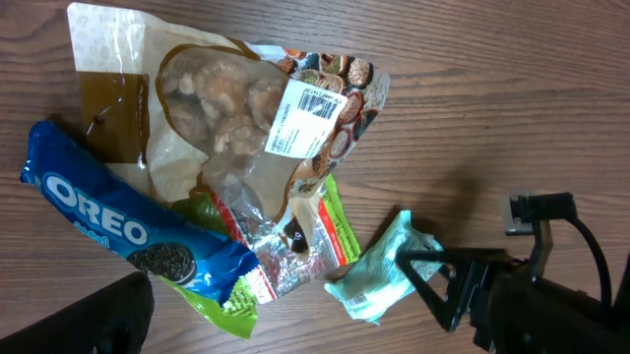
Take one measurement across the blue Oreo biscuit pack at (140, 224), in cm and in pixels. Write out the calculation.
Actual span ≈ 17.8 cm
Opposite edges: (28, 152), (234, 285)
Apparent span = √((234 - 28)² + (285 - 152)²) = 245 px
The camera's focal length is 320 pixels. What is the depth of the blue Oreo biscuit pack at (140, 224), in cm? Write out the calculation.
Distance from the camera = focal length × actual span / apparent span = 320 × 17.8 / 245 = 23.2 cm
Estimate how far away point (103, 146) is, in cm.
24.8
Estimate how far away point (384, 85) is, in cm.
17.9
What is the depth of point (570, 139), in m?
0.362
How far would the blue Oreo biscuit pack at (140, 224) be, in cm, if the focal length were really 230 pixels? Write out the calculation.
Distance from the camera = focal length × actual span / apparent span = 230 × 17.8 / 245 = 16.7 cm
